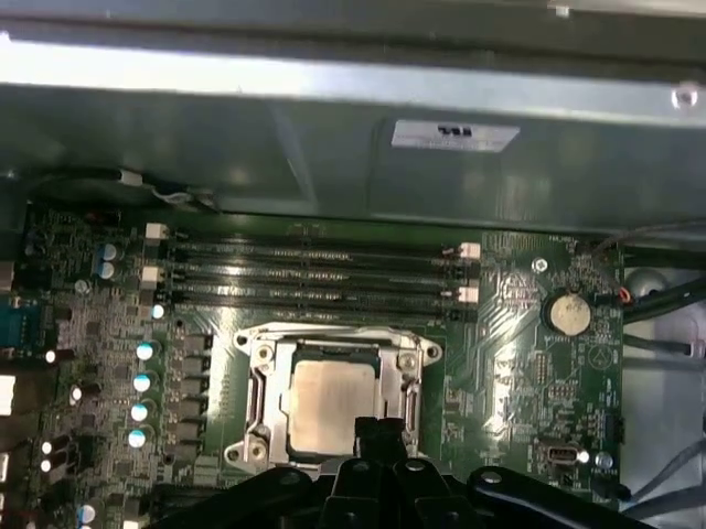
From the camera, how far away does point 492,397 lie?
0.21 meters

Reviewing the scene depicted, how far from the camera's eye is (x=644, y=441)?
0.23m

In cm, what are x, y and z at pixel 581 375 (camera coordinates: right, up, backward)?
(11.5, -5.3, -21.7)

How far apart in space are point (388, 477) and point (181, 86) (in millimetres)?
104

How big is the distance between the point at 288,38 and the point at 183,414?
0.624ft

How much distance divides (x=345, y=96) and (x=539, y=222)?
0.16 metres

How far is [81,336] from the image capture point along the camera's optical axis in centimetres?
21.5

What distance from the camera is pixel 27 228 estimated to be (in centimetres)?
21.7

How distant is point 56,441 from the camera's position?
8.03 inches

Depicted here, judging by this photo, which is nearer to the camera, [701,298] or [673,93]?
[673,93]

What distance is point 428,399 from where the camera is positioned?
215 mm

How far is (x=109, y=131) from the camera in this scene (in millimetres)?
130

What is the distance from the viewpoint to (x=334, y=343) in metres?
0.21

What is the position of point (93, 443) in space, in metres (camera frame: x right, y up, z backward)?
(-0.125, -0.085, -0.211)

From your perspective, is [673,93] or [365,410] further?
[365,410]

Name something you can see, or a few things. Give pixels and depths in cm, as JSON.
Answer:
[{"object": "cpu cover", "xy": [337, 349], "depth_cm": 21.2}]

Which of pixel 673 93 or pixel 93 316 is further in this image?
pixel 93 316

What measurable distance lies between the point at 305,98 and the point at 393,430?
10.9cm
